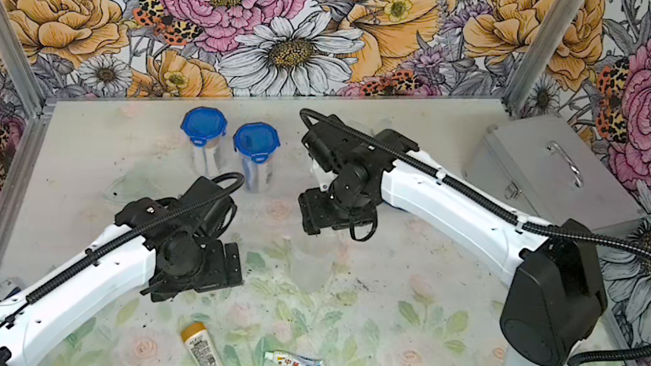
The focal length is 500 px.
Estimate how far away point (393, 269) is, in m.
0.96
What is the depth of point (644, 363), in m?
0.87
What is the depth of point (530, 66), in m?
1.17
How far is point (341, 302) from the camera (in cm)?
91.3
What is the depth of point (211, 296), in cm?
91.5
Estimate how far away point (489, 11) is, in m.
1.09
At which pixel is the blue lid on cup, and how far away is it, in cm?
(203, 124), 99.8 cm
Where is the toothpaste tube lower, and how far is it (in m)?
(295, 361), 0.833 m
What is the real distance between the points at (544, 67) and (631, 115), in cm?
28.7
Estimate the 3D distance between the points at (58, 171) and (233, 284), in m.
0.57
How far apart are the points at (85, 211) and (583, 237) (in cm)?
86.1
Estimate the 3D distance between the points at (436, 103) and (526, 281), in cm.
87.5
